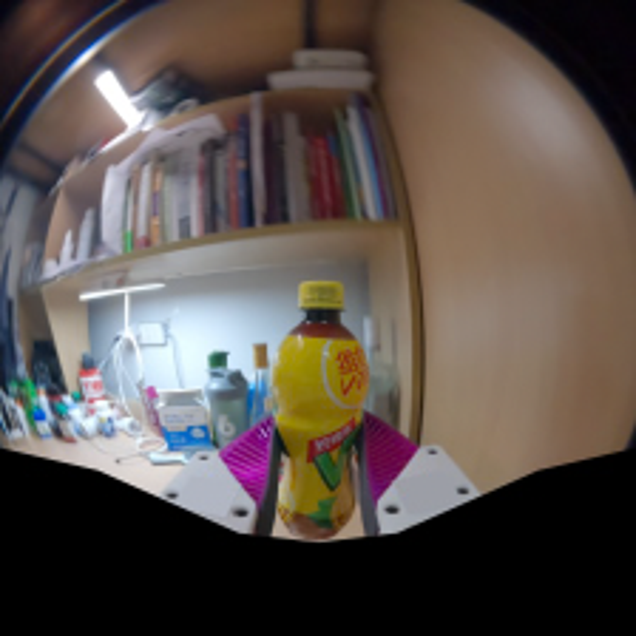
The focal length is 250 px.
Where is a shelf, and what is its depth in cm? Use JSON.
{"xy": [228, 251], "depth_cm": 43.5}
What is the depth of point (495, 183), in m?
0.163
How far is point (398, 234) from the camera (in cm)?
39.8
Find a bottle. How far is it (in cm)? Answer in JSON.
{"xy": [319, 427], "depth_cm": 10.1}
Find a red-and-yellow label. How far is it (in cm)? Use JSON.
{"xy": [325, 373], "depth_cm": 9.9}
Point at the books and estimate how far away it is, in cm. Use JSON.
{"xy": [271, 177], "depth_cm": 38.9}
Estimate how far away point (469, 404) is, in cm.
24.7
